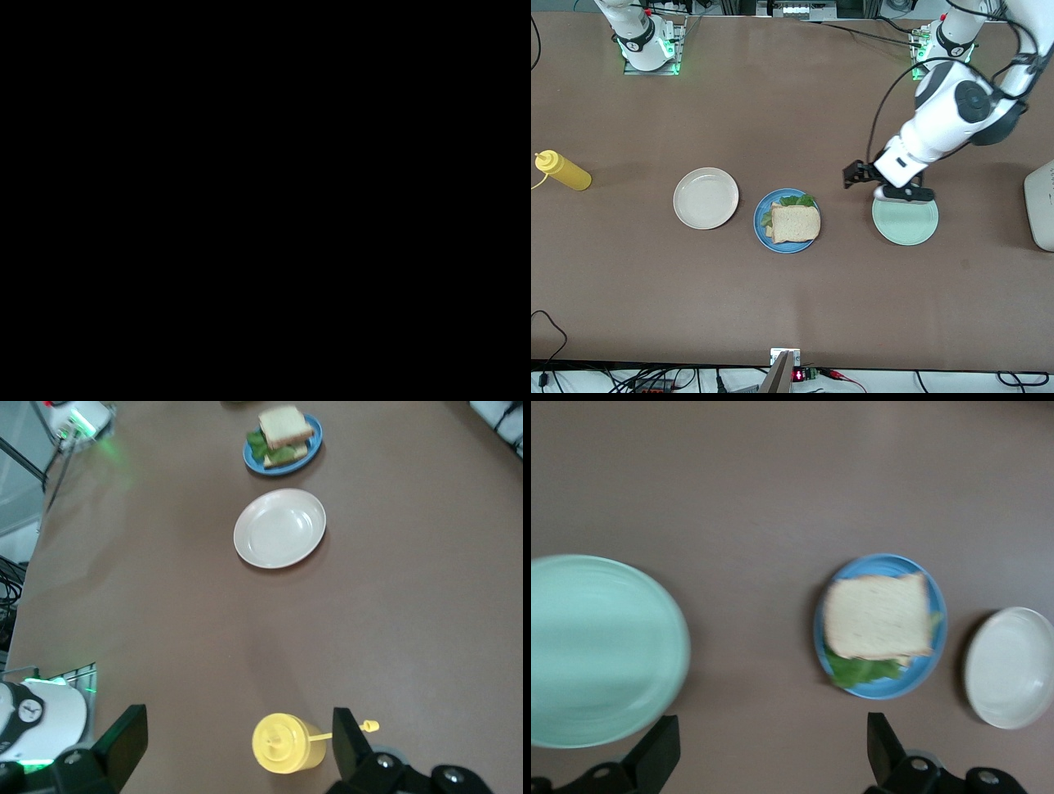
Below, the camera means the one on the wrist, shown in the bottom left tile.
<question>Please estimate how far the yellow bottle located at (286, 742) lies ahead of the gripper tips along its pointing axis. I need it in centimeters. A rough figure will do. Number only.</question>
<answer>15</answer>
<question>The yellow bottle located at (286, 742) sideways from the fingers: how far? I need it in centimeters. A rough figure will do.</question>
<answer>4 right</answer>
